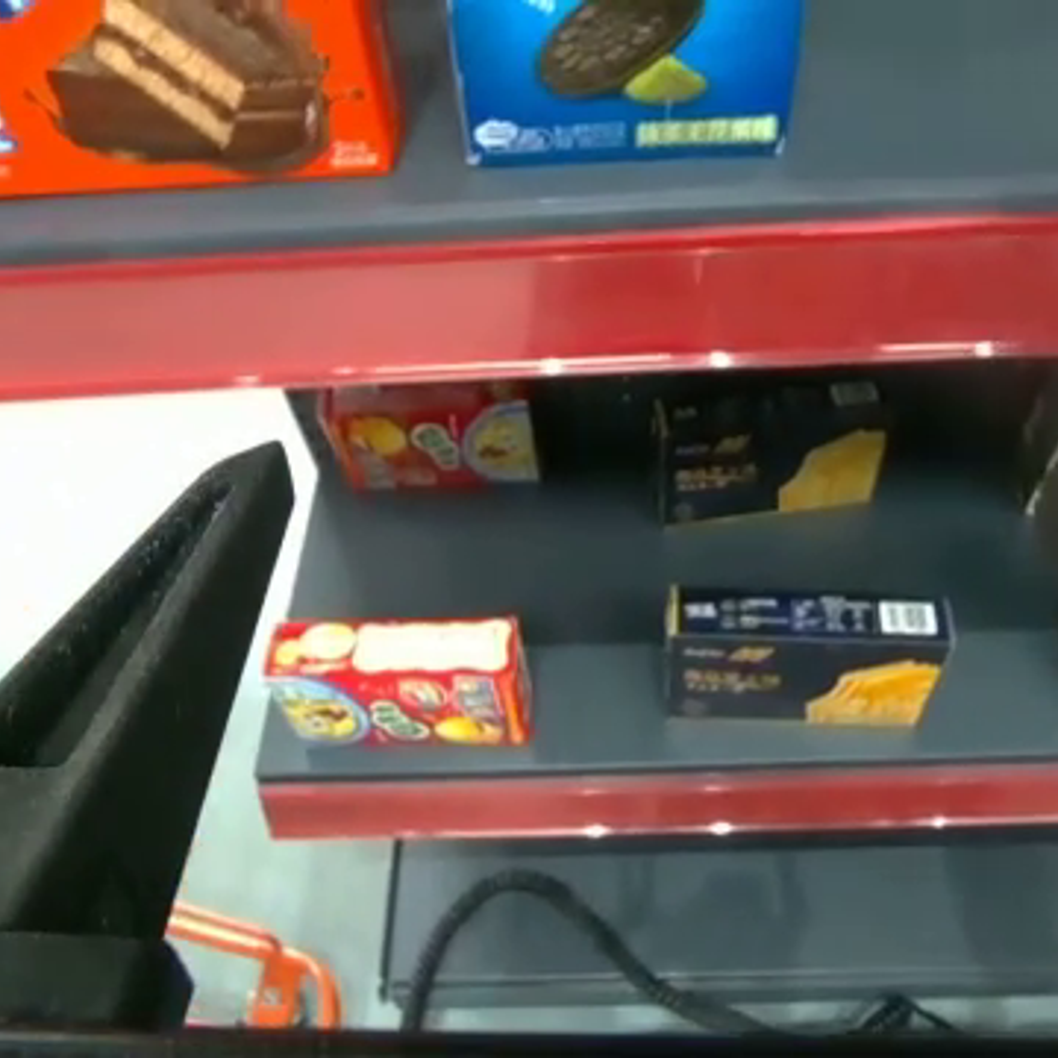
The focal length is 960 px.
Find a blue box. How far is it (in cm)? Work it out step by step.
Position in the image: (689, 104)
Endpoints: (459, 83), (794, 83)
Size in pixels = 794 - 459 = 335 px
Actual size ≈ 9.6 cm
Distance from the camera = focal length * actual size / size in pixels = 960 * 9.6 / 335 = 27.5 cm
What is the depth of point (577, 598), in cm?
68.1
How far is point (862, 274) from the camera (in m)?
0.275
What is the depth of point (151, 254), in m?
0.291
